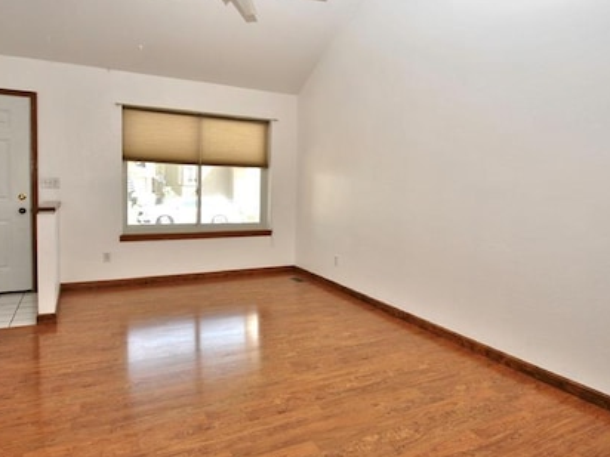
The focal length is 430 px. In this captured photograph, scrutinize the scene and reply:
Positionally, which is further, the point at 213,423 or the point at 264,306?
the point at 264,306

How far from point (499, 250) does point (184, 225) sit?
4117mm

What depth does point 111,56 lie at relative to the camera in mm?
4940

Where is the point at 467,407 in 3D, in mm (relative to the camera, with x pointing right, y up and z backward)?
(963, -1052, -2507)

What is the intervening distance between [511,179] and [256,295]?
3113 mm

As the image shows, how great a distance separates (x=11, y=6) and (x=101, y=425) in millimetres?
3878

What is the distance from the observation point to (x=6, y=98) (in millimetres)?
4864

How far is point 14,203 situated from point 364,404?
14.8ft

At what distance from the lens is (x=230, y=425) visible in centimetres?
237

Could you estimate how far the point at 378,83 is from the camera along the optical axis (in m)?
4.43

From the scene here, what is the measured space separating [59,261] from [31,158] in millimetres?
1178

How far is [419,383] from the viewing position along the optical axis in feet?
9.23

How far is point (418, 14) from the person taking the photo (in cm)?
379

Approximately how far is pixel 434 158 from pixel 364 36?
1780 mm

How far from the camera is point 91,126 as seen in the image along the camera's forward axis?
5175mm

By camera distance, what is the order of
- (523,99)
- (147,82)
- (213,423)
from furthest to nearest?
(147,82)
(523,99)
(213,423)

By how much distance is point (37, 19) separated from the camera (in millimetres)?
4281

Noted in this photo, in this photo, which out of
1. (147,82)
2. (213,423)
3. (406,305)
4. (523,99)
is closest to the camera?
(213,423)

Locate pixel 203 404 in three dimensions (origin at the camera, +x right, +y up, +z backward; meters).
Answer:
(-0.58, -1.02, -2.59)

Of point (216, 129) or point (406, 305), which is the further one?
point (216, 129)

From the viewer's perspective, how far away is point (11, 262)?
5.03 m

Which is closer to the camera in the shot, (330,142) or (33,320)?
(33,320)

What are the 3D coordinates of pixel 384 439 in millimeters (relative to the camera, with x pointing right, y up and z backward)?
(412, -1075, -2205)
